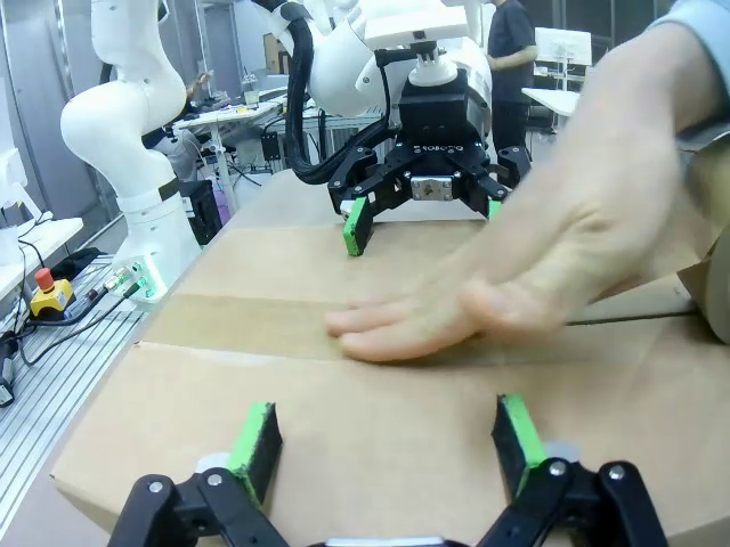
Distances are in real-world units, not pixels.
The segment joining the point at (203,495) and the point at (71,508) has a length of 24.3cm.
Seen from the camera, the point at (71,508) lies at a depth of 21.5cm.
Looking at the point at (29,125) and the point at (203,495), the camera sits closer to the point at (203,495).
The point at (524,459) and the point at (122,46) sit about 69.6cm from each other.
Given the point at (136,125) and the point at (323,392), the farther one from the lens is the point at (136,125).
